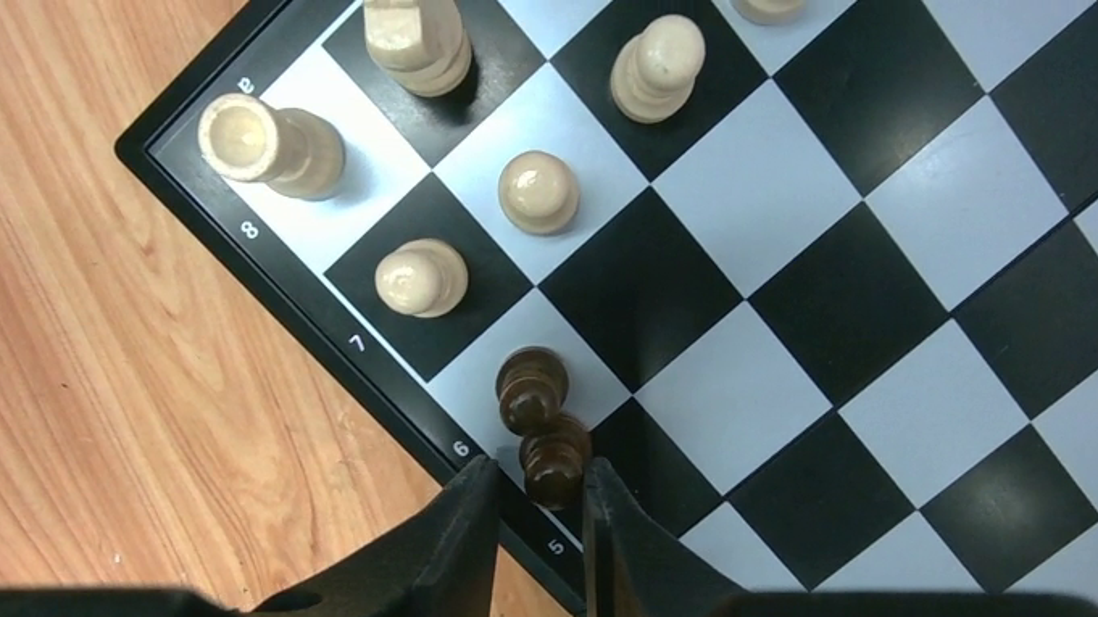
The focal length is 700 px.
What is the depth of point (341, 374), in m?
0.147
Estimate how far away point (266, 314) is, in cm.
16.0
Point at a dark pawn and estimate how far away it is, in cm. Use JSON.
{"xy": [532, 377], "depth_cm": 13.6}
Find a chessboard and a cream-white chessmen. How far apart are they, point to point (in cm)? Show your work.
Chessboard: pixel (884, 297), depth ≈ 14.8 cm
Cream-white chessmen: pixel (268, 145), depth ≈ 10.9 cm
Offset in the image plane ≈ 11.6 cm
Depth offset = 14.8 − 10.9 = 3.9 cm
Distance = √(offset in the image plane² + depth offset²) = √(11.6² + 3.9²) = 12.2 cm
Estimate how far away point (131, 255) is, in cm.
15.5
